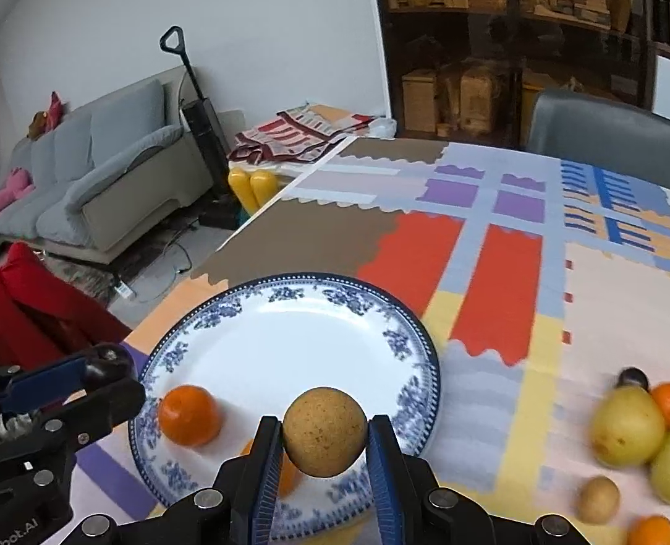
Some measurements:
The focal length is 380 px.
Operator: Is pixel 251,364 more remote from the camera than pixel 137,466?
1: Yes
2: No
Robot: 1: Yes
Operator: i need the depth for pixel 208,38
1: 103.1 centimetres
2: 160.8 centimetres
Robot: 2: 160.8 centimetres
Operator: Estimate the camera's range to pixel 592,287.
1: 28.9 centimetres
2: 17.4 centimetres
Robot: 1: 28.9 centimetres
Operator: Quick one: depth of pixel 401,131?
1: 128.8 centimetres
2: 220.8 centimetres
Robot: 1: 128.8 centimetres
